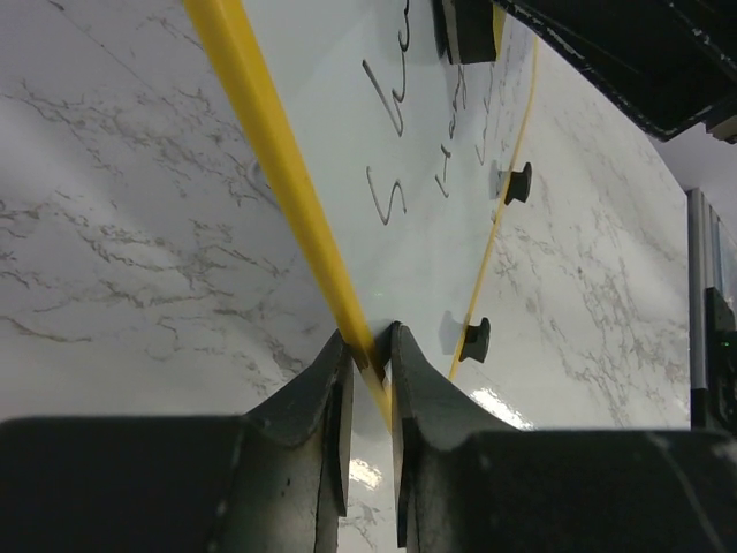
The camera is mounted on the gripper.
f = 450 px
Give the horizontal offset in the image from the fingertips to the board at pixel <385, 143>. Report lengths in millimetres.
Right by 5 mm

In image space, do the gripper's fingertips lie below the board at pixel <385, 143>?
Yes

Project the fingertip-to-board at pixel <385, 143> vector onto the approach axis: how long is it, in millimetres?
29 mm

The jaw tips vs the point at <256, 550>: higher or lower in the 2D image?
Higher

